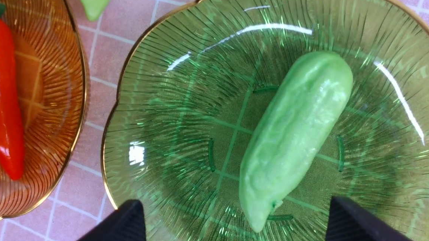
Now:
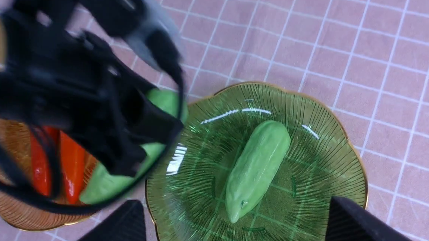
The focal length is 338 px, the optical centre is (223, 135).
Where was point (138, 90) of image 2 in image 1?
moved
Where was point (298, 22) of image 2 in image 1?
out of view
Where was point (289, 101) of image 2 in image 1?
[337, 2]
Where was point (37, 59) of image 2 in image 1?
moved
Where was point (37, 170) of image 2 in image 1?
out of view
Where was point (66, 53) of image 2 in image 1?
moved
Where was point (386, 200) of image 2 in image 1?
out of view
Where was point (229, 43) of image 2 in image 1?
out of view
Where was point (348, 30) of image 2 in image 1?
out of view
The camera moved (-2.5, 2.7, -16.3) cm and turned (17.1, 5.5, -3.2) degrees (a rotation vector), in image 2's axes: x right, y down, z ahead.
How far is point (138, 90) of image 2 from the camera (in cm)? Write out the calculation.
Match in image 1: it moved, so can't triangulate
Depth by eye ≈ 24.0 cm
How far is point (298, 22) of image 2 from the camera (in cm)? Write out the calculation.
Match in image 1: out of view, so can't triangulate
Depth by eye ≈ 43.7 cm
